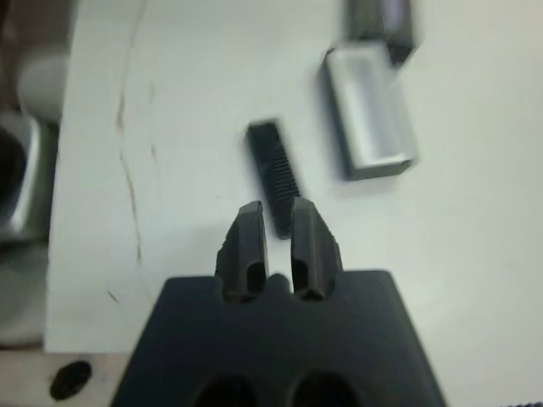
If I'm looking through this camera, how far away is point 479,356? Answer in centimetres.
16.9 cm
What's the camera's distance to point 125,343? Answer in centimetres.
16.0 cm
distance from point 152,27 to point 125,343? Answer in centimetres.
24.8 cm
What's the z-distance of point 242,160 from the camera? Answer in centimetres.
20.3 cm
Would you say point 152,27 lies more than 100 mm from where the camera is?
Yep
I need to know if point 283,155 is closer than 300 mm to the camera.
Yep
